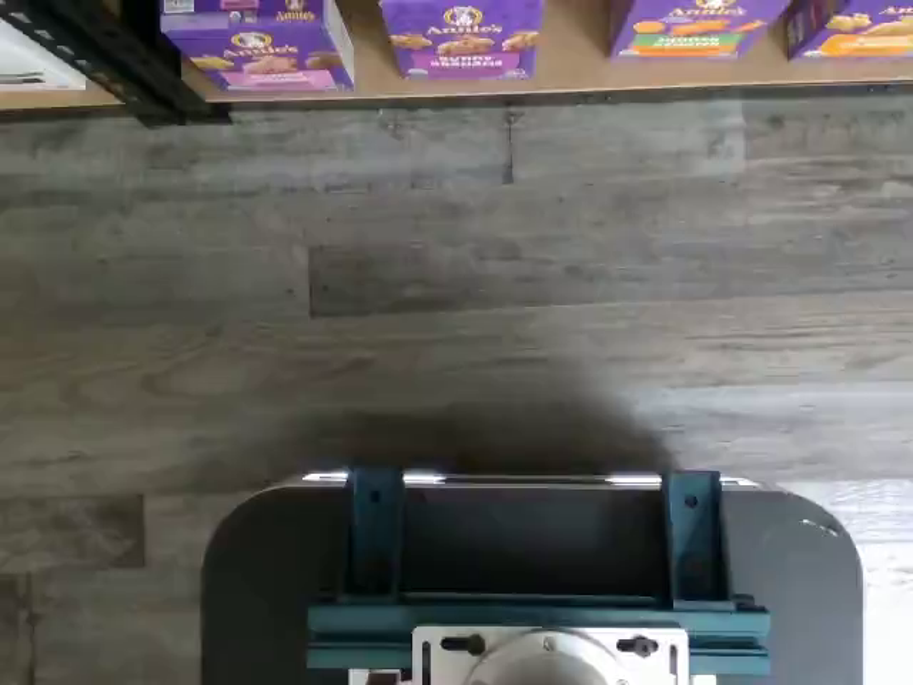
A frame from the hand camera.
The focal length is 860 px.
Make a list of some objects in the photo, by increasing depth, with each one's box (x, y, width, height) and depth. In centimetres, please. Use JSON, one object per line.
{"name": "purple snack box", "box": [161, 0, 193, 91], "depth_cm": 76.0}
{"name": "purple snack box", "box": [382, 0, 162, 80], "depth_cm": 79.7}

